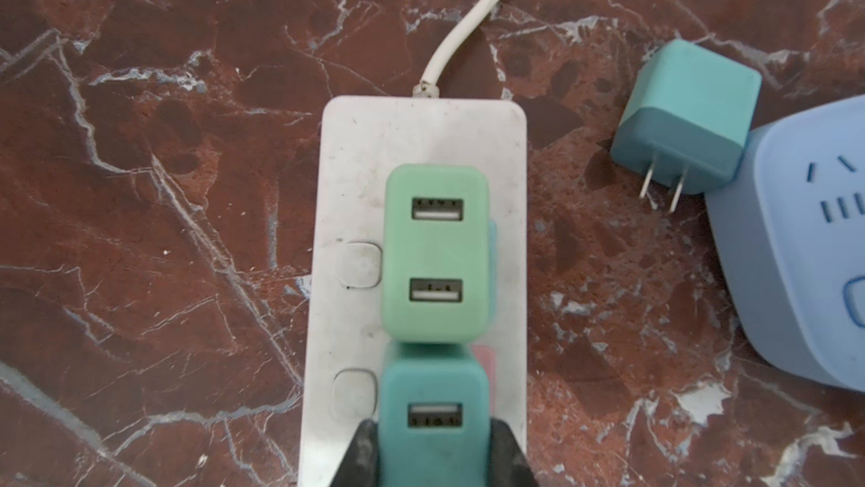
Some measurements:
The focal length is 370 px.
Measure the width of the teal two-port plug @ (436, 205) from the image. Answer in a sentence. The real-world width of the teal two-port plug @ (436, 205) is close to 26mm.
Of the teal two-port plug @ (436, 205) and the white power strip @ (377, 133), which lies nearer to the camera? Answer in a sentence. Looking at the teal two-port plug @ (436, 205) and the white power strip @ (377, 133), the camera sits closer to the teal two-port plug.
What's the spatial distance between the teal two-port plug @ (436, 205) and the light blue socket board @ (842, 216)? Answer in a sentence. A string stretched from the teal two-port plug @ (436, 205) to the light blue socket board @ (842, 216) would measure 153mm.
